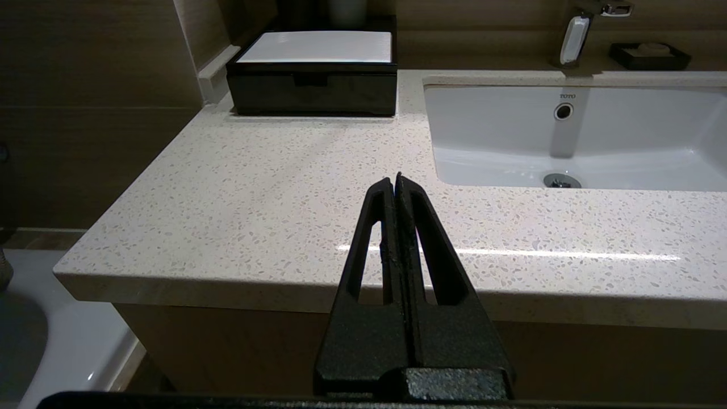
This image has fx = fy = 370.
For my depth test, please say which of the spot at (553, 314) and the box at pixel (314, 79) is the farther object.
the box at pixel (314, 79)
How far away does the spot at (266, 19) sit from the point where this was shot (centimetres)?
67.0 centimetres
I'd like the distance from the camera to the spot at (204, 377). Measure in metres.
0.410 metres
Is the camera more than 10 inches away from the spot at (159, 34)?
yes
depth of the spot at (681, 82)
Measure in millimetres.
573 millimetres
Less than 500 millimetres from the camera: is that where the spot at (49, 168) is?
no
